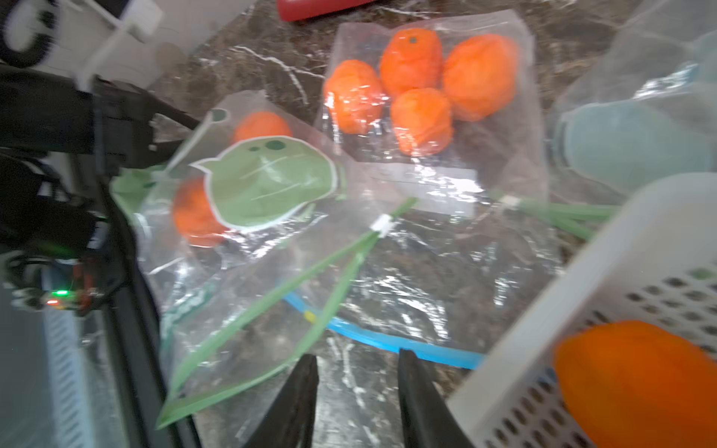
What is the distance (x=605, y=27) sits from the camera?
297 mm

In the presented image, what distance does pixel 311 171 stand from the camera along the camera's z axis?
0.23 m

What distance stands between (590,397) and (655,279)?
8.0cm

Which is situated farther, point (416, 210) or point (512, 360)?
point (416, 210)

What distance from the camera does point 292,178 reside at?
0.749 ft

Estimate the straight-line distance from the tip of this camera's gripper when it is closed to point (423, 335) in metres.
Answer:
0.14

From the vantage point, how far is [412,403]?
0.07 meters

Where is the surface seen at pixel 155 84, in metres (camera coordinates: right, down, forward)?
(-0.377, -0.240, 0.466)

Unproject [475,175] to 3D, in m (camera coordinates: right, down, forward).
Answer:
(0.124, -0.046, 0.263)

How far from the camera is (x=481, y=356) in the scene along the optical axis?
0.664ft

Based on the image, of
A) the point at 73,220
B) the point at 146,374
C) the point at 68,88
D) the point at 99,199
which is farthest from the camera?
the point at 99,199

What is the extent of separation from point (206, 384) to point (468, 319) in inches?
10.02

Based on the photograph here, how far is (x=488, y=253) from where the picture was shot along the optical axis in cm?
23.1

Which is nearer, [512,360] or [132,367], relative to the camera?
[512,360]

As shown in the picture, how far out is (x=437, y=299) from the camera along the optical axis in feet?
0.74

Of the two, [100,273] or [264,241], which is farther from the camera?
[100,273]

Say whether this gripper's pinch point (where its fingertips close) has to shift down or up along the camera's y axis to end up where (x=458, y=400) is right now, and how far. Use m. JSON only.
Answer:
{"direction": "down", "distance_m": 0.027}

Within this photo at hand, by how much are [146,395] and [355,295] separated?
0.23 m

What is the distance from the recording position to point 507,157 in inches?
10.34

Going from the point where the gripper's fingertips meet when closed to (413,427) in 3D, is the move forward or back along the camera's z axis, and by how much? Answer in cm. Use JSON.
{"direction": "back", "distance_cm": 2.1}

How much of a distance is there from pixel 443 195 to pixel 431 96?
0.09m

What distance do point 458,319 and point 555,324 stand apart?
0.11 metres

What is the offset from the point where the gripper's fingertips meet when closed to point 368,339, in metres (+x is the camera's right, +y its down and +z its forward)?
(0.009, 0.047, 0.129)

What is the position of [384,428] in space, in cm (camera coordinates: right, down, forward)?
(2.1, 15.4, 20.0)

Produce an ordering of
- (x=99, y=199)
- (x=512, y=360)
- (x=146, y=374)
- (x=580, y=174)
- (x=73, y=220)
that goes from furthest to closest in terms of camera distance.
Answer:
(x=99, y=199) > (x=73, y=220) > (x=146, y=374) > (x=580, y=174) > (x=512, y=360)

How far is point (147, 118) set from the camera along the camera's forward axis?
8.67 inches

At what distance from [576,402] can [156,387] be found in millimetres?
354
